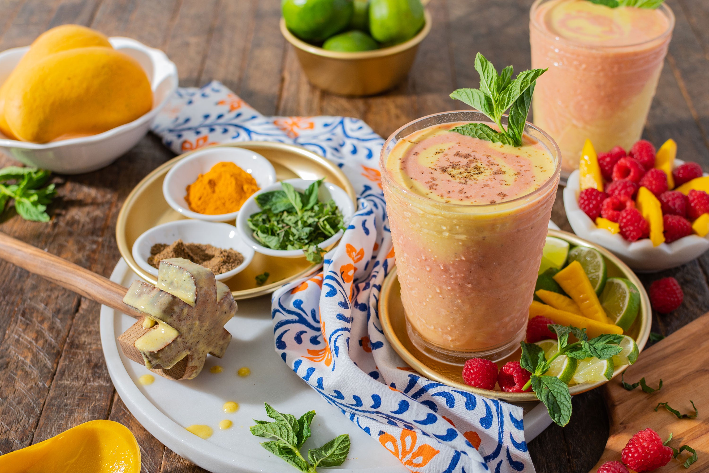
What's the biggest dimension of the gold round tray at pixel column 454, row 372?
=> ~15.6 centimetres
I want to know how far the glass of mango lassi at pixel column 467, row 232 is from the camera.
=> ~45.8 centimetres
Width of the glass of mango lassi at pixel column 467, row 232 please.
=> ~8.3 centimetres
how long is the thing, the ground brown spice at pixel column 197, row 255
=> ~6.3 centimetres
Depth-wise, which is further back, the mint sprig garnish at pixel column 498, row 101 or the small white dish at pixel column 193, row 237?
=> the small white dish
